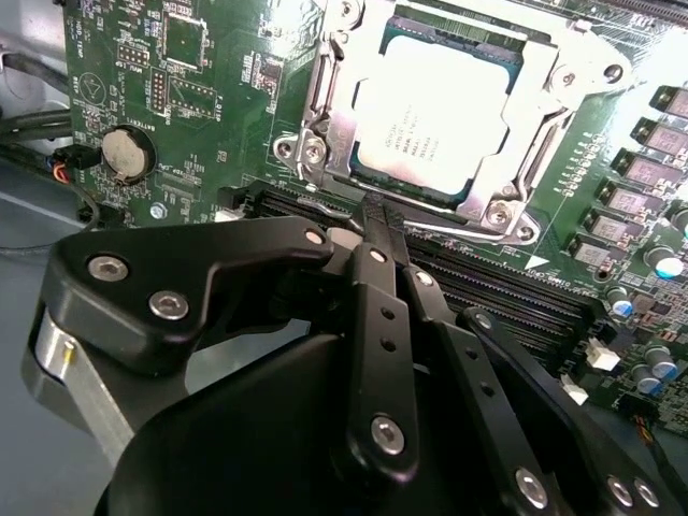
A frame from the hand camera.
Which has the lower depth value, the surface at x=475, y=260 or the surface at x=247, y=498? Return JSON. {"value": "surface at x=247, y=498"}
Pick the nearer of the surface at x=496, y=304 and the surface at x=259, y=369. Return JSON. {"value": "surface at x=259, y=369"}
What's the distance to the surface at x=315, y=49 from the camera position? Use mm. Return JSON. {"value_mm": 143}
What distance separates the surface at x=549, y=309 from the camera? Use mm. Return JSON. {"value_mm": 163}
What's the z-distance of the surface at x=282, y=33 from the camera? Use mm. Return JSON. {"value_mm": 144}
